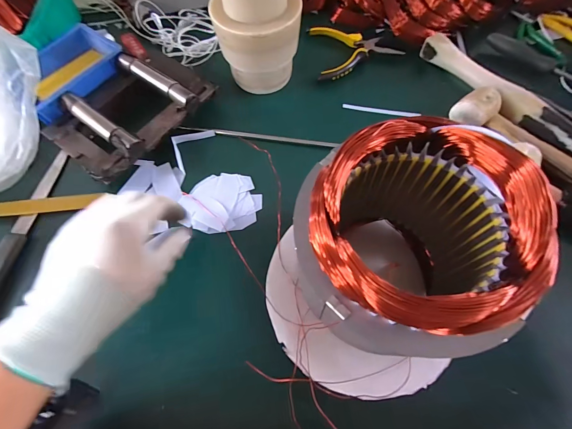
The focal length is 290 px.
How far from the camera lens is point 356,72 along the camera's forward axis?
45.1 centimetres

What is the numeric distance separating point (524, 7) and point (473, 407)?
63.9cm

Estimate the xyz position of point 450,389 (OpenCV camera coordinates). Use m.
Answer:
(0.170, 0.180, 0.303)

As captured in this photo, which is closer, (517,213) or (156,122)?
(517,213)

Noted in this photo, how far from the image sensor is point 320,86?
445 millimetres

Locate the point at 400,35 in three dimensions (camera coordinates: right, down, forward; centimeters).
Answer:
(18.4, -28.6, 47.1)

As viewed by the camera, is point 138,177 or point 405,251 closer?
point 405,251

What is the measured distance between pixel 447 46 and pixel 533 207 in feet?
1.25

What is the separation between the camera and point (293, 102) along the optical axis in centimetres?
44.8

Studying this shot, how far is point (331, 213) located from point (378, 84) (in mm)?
365

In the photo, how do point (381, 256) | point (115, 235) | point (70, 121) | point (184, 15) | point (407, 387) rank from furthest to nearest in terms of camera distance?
point (184, 15) > point (70, 121) > point (381, 256) > point (407, 387) > point (115, 235)

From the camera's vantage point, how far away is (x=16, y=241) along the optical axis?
0.35 metres

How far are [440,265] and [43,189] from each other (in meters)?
0.47

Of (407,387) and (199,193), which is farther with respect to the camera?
(199,193)

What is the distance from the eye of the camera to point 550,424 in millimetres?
272

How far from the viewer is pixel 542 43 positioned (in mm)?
484

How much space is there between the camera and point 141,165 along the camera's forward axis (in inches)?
15.46

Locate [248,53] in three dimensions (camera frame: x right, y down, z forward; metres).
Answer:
(-0.048, -0.204, 0.373)

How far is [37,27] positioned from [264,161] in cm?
37.9

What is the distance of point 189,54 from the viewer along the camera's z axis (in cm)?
47.6

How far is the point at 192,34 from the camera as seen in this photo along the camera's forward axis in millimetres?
494

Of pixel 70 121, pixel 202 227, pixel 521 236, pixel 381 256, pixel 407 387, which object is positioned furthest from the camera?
pixel 70 121

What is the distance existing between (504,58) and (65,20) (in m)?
0.70
